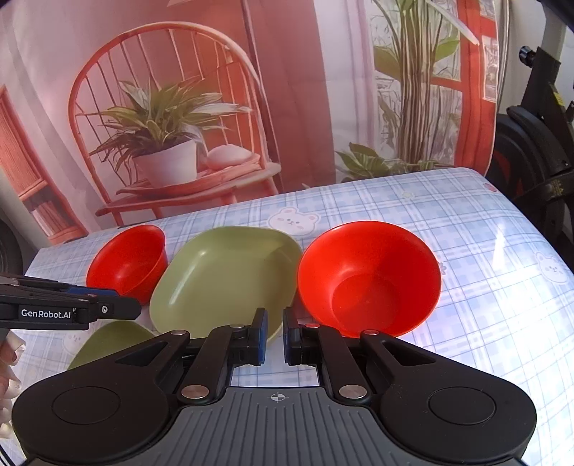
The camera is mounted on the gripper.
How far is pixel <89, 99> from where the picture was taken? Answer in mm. About 366 millimeters from the camera.
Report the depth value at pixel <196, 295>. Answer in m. It's 0.280 meters away.
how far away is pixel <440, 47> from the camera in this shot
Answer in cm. About 31.2 centimeters.
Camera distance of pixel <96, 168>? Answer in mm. I'd estimate 486 millimeters.
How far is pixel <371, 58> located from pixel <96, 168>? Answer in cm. About 59.7 centimeters.
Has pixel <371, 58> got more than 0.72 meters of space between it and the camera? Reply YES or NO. NO
